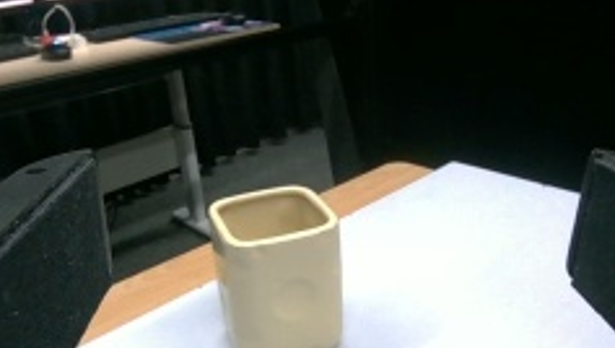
What depth does the camera see the cup at (278, 279) at?
[A] 0.4 m
[B] 0.7 m

[A]

Of the surface at (476, 146) and the surface at (232, 214), which has the smaller depth?
[A] the surface at (476, 146)
[B] the surface at (232, 214)

[B]

Hey, which is nearer the camera, the surface at (216, 102) or the surface at (151, 151)?
[A] the surface at (151, 151)
[B] the surface at (216, 102)

[A]

Which has the larger depth value, the surface at (50, 151) or the surface at (520, 68)?
[A] the surface at (520, 68)
[B] the surface at (50, 151)

[B]

Estimate the distance from the camera to the surface at (60, 136).
[A] 3.9 m
[B] 2.1 m

[B]

What's the distance between the cup at (278, 279) and the surface at (476, 146)?
[A] 0.9 m
[B] 1.3 m
[C] 2.0 m

[B]

Not the pixel distance, the real one: how far is the surface at (60, 136) from the surface at (151, 151)?
[A] 1.4 m
[B] 0.2 m
[C] 0.4 m
[D] 0.7 m

[C]

If you stretched a string from the surface at (50, 151) straight to the surface at (216, 102), how long would it be?
[A] 1.3 m
[B] 0.8 m

[B]

